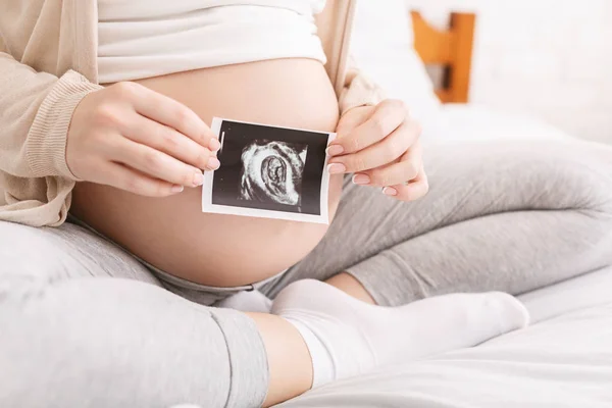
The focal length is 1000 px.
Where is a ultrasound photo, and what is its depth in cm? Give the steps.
Position in the image: (268, 172)
Opposite edges: (207, 171), (328, 179)
Apparent span = sqrt((328 - 207)**2 + (179 - 171)**2) = 121 px
Physical span ~ 10.4 cm
Depth = focal length * physical span / apparent span = 1000 * 10.4 / 121 = 86.0 cm
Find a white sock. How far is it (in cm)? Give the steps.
Position in the image: (390, 328)
Opposite edges: (271, 312), (526, 320)
Apparent span = sqrt((526 - 271)**2 + (320 - 312)**2) = 255 px
Physical span ~ 23.2 cm
Depth = focal length * physical span / apparent span = 1000 * 23.2 / 255 = 91.0 cm
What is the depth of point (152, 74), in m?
0.862
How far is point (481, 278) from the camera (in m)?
0.992
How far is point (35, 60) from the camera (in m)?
0.882
